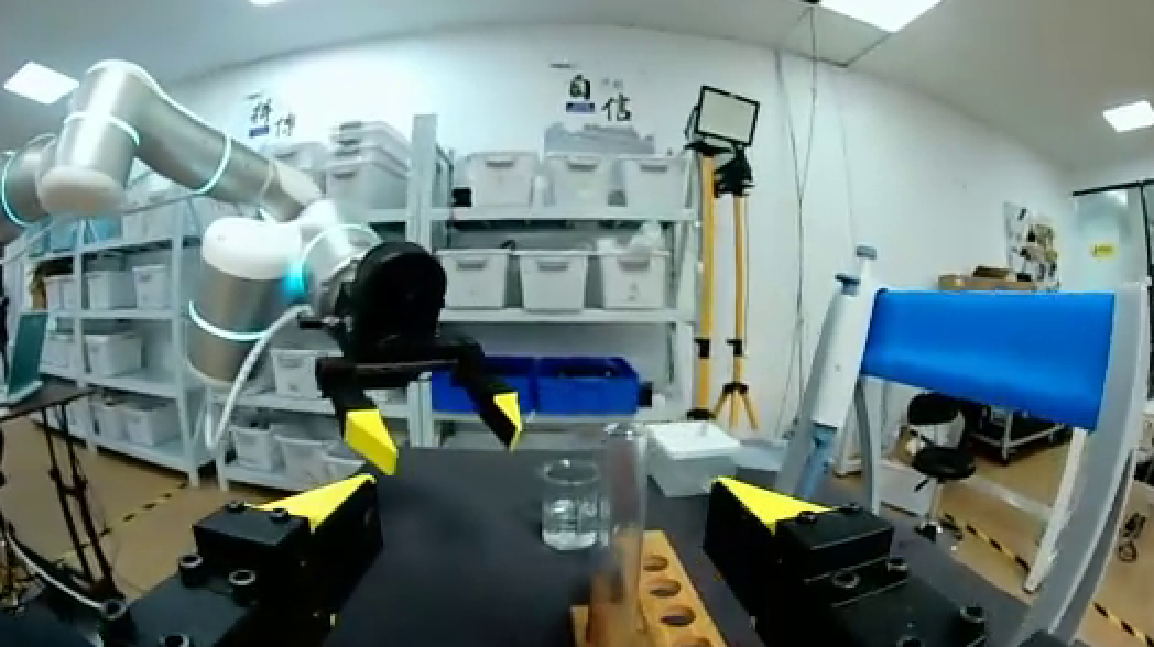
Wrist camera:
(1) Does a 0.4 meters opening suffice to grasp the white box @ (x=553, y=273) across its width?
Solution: Yep
